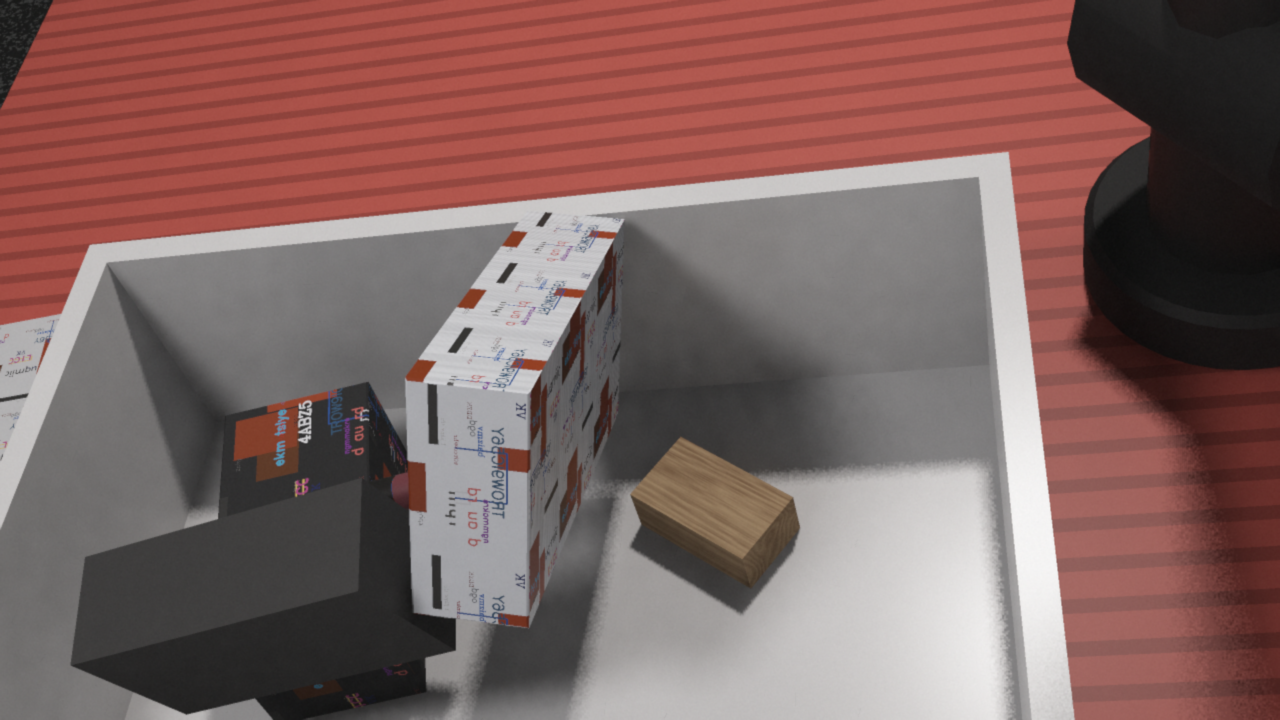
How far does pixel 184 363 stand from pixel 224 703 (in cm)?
21.0

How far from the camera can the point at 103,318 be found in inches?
26.17

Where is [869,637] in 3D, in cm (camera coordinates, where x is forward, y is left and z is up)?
(60.8, -9.2, -11.1)

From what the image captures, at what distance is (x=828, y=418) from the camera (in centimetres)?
68.1

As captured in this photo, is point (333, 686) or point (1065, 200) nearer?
point (333, 686)

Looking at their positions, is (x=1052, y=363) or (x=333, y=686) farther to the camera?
(x=1052, y=363)

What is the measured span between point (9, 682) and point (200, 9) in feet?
1.81

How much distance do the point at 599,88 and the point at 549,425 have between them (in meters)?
0.40

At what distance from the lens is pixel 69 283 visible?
2.802 feet

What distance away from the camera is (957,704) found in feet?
1.91

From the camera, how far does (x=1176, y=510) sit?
24.37 inches

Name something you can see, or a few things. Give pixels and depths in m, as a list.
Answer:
- box [513, 418]: 0.478 m

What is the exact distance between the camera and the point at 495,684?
2.067 feet

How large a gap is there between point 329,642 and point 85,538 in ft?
0.56

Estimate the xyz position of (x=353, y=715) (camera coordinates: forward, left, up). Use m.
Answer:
(0.635, 0.119, -0.148)

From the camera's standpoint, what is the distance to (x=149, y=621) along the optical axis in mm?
520

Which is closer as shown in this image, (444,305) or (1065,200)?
(444,305)

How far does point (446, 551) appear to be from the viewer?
50.3 cm
